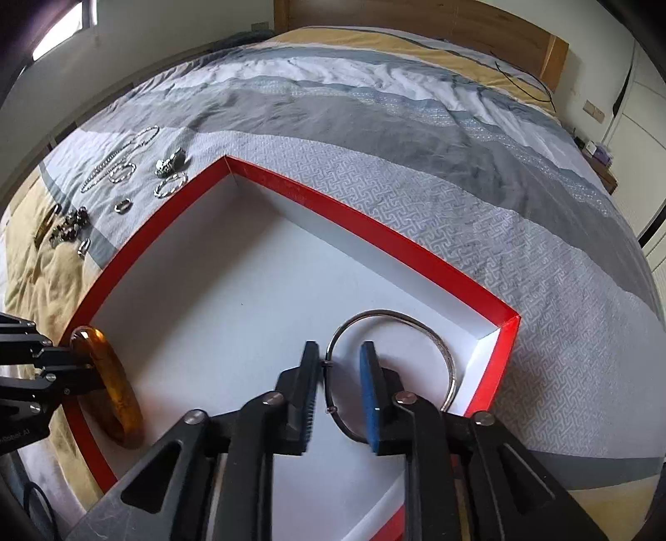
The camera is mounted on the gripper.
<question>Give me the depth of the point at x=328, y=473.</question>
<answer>0.097 meters</answer>
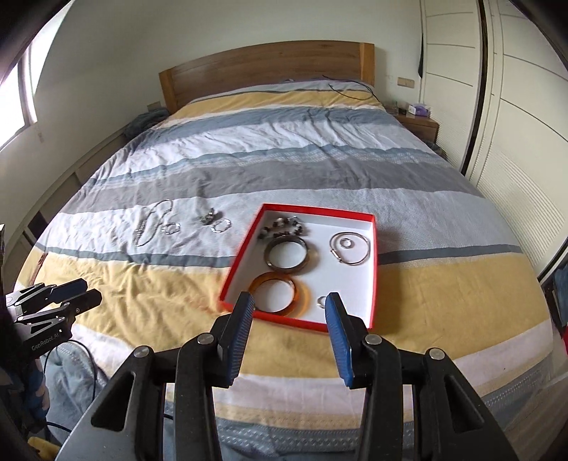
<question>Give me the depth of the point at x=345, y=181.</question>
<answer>0.492 meters</answer>
